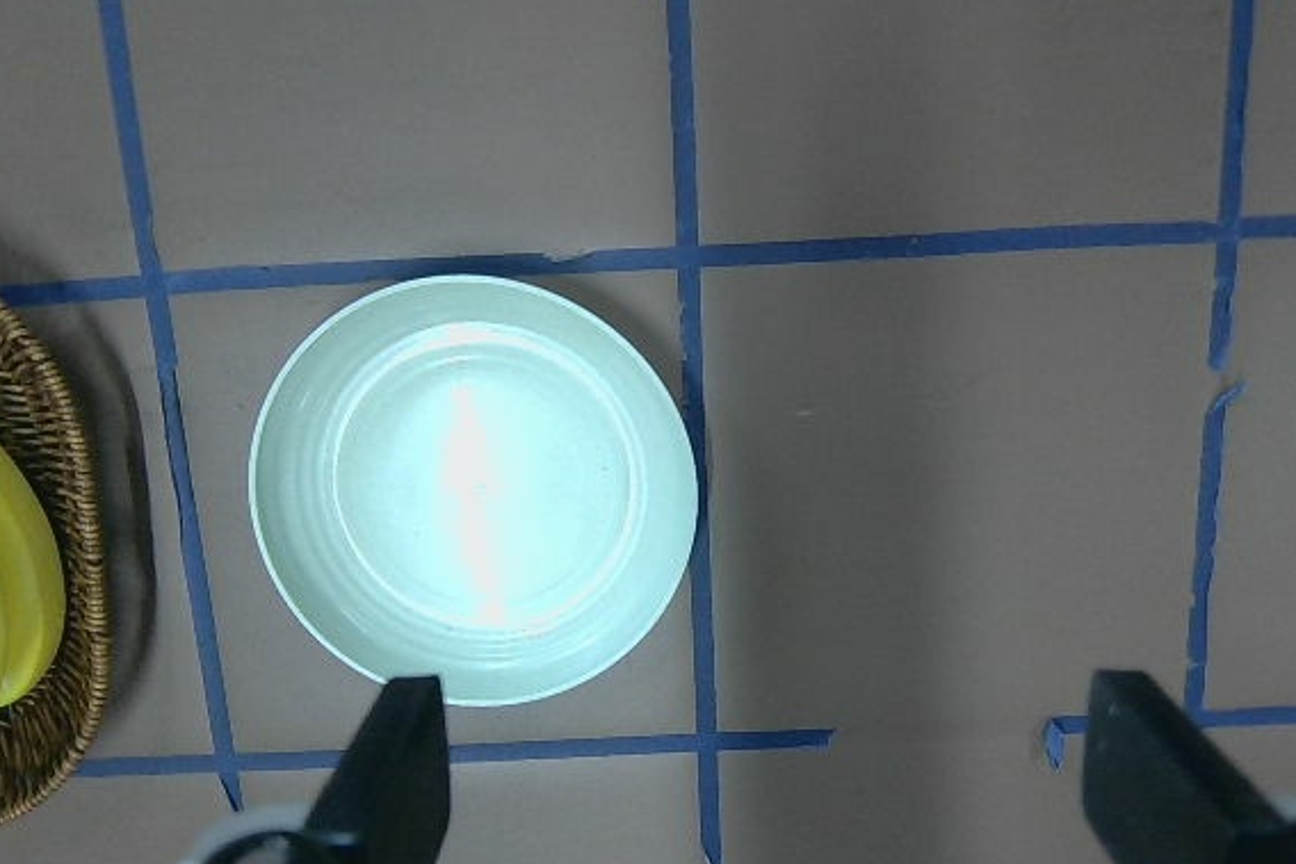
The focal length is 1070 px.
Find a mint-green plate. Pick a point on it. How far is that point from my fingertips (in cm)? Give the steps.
Where the fingertips would meet: pixel (763, 702), depth ≈ 15.9 cm
Mint-green plate: pixel (473, 491), depth ≈ 49.0 cm
Forward = object depth - fingertip depth = 49.0 - 15.9 = 33.1 cm
Right of the fingertips ≈ -10.9 cm
Down from the fingertips ≈ -1.7 cm
Total distance = sqrt(forward^2 + right^2 + down^2) = sqrt(33.1^2 + (-10.9)^2 + (-1.7)^2) = 34.9 cm
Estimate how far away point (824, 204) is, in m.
0.469
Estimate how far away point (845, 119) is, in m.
0.461
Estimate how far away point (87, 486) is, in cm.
45.9
